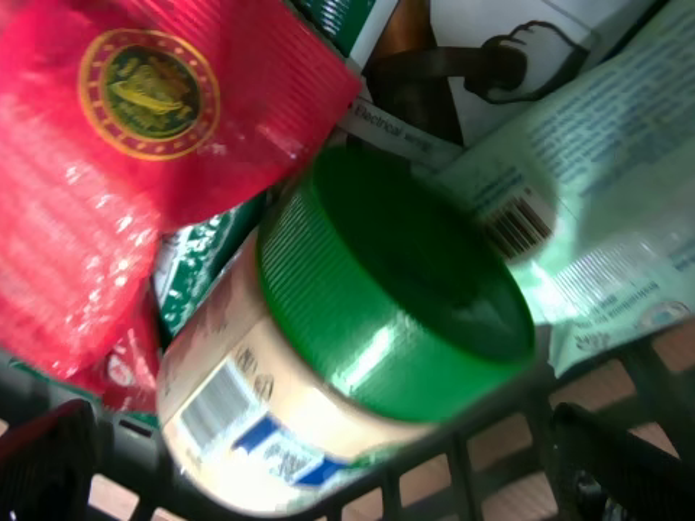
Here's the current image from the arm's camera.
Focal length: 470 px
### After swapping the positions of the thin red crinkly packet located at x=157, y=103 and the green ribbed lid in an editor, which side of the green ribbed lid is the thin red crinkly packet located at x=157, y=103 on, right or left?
Right.

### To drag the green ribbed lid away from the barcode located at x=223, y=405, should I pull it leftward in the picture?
No.

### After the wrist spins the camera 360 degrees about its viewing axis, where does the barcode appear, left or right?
Left.

